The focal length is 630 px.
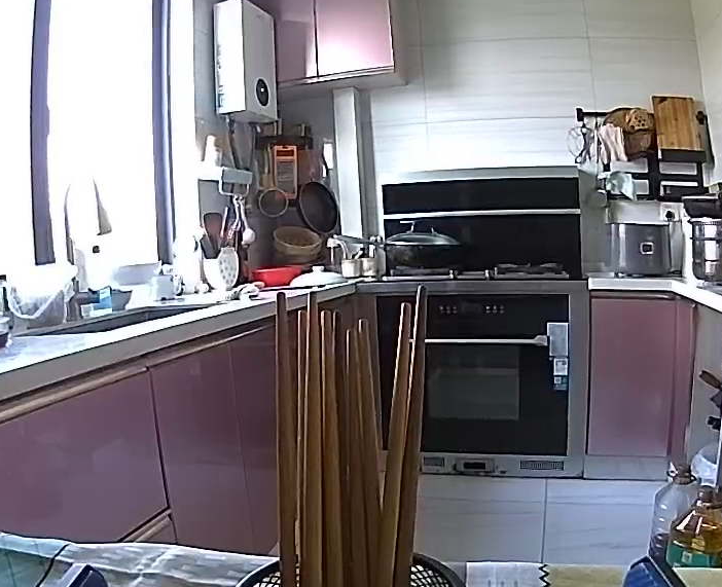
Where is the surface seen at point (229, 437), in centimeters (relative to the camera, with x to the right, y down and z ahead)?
(-32.9, 35.5, 152.7)

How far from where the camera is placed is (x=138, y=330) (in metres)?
1.23

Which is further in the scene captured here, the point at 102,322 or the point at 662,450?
the point at 662,450

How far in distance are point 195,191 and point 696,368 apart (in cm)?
196.8

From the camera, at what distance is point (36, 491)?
0.87m

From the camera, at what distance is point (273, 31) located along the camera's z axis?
278.3cm

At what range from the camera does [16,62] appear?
167.1 cm

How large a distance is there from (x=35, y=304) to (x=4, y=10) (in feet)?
3.14

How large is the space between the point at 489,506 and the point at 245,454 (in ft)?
3.32

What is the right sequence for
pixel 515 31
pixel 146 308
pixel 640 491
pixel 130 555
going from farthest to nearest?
pixel 515 31, pixel 640 491, pixel 146 308, pixel 130 555

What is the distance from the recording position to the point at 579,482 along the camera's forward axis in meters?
2.29

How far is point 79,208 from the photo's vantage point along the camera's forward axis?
1551mm

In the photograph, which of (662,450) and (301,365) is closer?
(301,365)

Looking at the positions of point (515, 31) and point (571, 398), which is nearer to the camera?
point (571, 398)

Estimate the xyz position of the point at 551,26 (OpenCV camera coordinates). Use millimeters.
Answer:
(889, -1301, 2733)

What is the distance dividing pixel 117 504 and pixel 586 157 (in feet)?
7.97

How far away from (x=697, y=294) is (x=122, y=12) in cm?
229.6

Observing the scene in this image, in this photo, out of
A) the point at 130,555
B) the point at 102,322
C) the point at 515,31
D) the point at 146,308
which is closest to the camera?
the point at 130,555

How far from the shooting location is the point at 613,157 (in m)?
2.64

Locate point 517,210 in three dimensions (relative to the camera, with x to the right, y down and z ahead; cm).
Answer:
(68.5, -37.8, 271.7)

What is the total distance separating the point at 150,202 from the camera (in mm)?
2444

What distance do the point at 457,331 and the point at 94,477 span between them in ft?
5.43

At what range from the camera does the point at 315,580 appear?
231 millimetres
